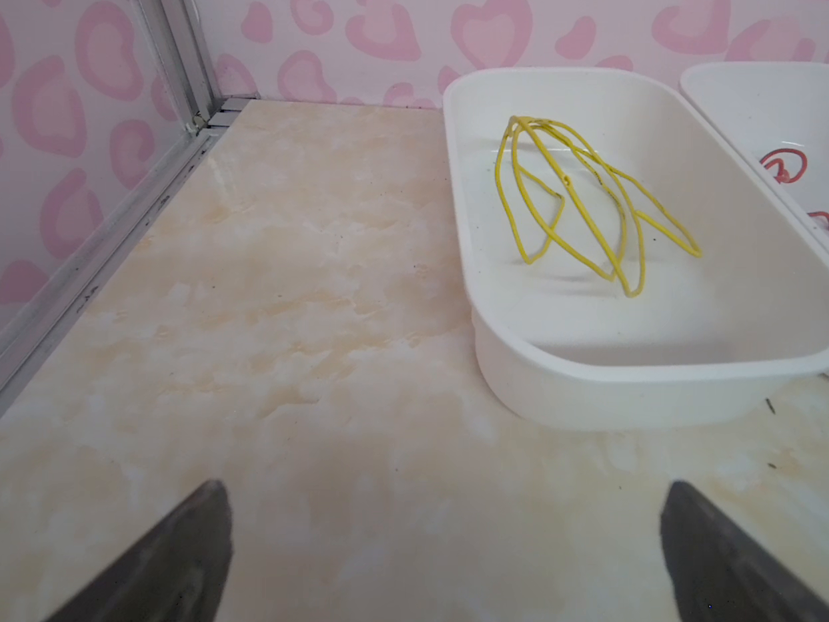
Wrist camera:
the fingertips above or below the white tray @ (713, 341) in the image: Below.
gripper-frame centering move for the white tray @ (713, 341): Right by 148mm and down by 59mm.
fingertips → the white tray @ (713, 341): 206mm.
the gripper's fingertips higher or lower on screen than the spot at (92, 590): Higher.
